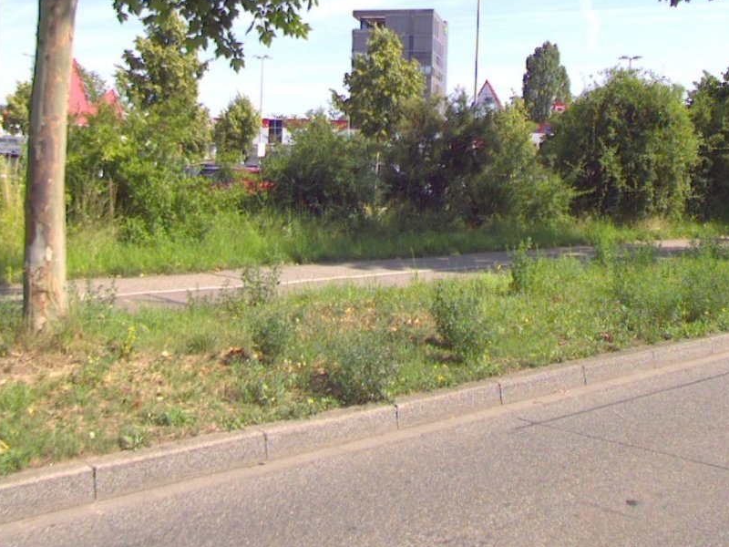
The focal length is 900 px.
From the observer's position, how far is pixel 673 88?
22.6 m

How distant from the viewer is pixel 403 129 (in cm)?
1975

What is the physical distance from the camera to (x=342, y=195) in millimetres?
17790

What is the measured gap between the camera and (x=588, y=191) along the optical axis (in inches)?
936

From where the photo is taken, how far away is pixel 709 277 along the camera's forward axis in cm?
1008

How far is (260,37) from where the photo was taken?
339 inches

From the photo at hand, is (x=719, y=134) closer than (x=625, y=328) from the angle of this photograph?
No

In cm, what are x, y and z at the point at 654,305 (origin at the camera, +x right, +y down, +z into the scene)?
(271, 28, 864)

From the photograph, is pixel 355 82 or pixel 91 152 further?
pixel 355 82

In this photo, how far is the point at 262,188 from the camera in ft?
54.6

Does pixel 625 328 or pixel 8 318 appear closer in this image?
pixel 8 318

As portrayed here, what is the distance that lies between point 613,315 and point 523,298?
854 mm

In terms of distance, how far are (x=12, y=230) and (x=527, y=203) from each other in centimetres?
1281

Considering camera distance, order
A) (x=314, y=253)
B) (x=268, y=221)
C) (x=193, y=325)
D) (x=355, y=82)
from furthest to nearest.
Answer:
(x=355, y=82) > (x=268, y=221) > (x=314, y=253) > (x=193, y=325)

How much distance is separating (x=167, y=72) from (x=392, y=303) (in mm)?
15755

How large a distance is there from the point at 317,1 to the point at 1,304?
3585mm

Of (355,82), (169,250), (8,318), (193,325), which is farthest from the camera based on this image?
(355,82)

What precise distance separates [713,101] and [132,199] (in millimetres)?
18530

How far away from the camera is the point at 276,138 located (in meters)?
17.6

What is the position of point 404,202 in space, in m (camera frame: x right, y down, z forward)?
(0.84, -1.45, 19.27)

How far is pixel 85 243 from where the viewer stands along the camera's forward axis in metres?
13.3

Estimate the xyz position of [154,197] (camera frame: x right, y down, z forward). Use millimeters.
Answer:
(-3553, -1245, 15157)

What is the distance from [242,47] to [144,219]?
6549mm
